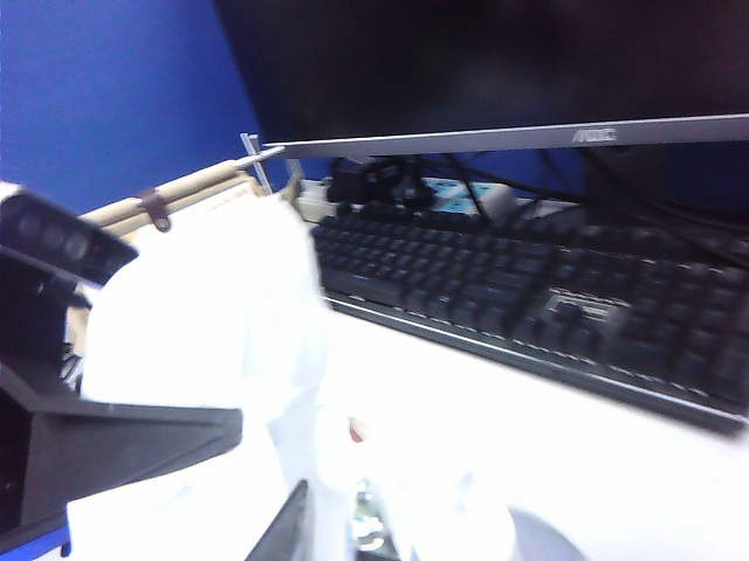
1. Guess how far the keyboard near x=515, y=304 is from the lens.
37.8 cm.
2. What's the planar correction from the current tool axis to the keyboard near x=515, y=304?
Right by 9.9 cm, then down by 13.1 cm.
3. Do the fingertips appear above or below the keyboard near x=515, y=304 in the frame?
Below.
